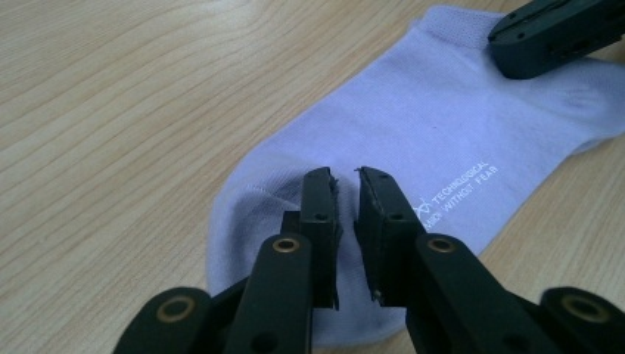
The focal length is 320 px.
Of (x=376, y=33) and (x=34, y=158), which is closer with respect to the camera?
(x=34, y=158)

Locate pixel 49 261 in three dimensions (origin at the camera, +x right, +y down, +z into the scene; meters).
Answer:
(-0.089, 0.029, 0.108)

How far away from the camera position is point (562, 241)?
4.69 inches

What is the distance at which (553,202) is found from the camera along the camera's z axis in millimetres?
126

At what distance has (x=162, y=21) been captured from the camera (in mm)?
158

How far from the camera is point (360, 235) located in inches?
3.67

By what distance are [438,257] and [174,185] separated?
0.320 feet

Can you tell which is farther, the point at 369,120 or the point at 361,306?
the point at 369,120

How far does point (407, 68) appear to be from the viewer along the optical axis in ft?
0.45

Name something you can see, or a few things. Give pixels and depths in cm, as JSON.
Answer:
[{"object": "sock", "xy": [413, 124], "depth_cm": 12.2}]

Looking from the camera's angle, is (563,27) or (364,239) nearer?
(364,239)

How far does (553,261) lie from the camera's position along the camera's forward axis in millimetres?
116

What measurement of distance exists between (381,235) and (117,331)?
0.291 ft

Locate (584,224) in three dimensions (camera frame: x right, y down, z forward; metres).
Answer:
(0.105, 0.018, 0.122)

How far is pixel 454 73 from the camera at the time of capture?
13.8 centimetres

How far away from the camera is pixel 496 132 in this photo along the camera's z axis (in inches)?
4.83

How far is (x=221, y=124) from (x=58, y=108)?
69 millimetres

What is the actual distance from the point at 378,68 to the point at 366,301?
3.79 inches
